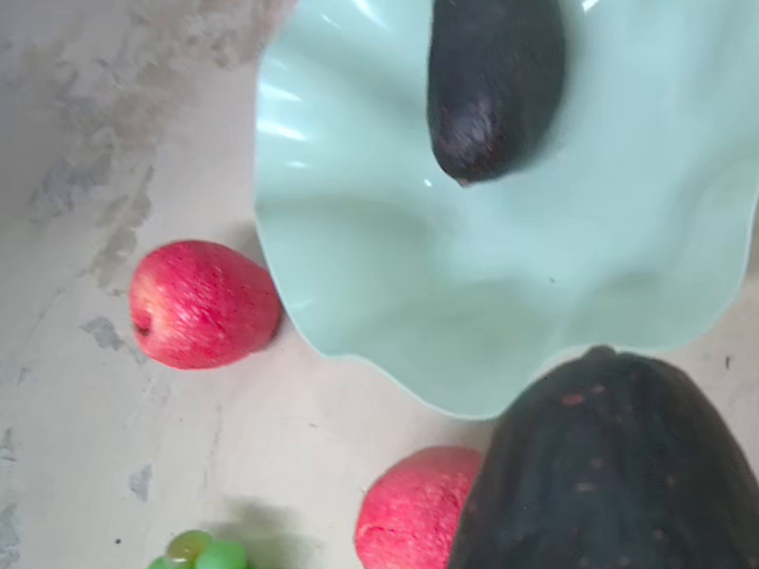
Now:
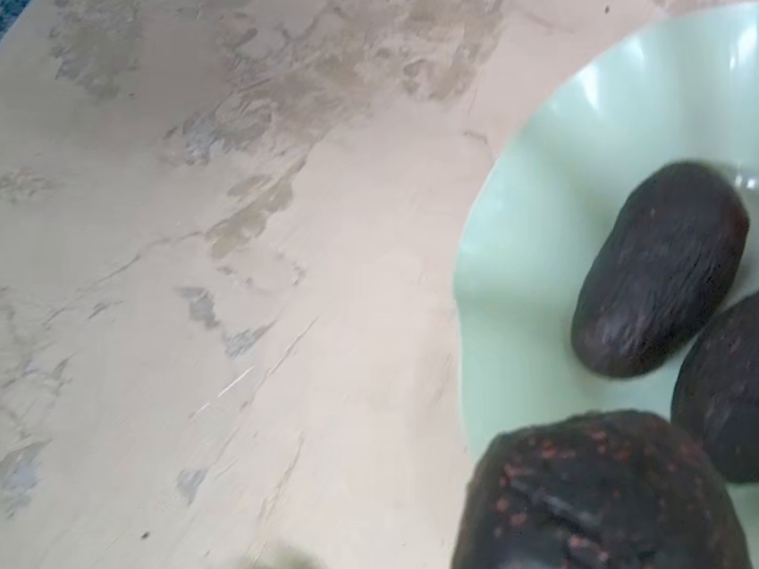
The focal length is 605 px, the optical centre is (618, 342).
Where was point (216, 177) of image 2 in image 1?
[83, 217]
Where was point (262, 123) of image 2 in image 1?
[107, 152]
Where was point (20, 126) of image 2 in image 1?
out of view
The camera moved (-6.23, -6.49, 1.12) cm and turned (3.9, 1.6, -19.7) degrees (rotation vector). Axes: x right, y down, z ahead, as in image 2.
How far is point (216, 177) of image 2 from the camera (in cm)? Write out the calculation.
In image 1: (83, 217)
Lens distortion: small, but non-square pixels can throw off triangulation
Depth by eye ≈ 36.9 cm
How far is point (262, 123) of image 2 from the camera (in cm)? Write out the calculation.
In image 1: (107, 152)
Lens distortion: small, but non-square pixels can throw off triangulation
Depth by eye ≈ 37.6 cm
